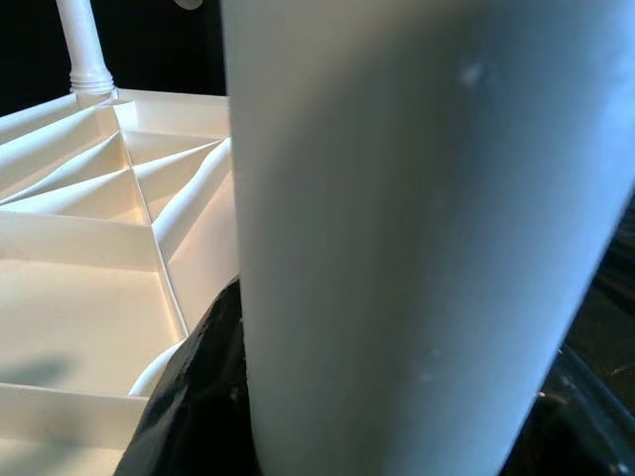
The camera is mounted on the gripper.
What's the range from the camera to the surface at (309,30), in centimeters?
~4.6 cm
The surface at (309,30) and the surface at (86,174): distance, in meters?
~0.341 m
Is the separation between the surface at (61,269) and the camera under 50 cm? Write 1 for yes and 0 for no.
1
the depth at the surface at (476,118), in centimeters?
~4.5 cm
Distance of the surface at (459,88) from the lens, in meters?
~0.045 m
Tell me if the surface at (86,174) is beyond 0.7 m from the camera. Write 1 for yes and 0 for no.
0
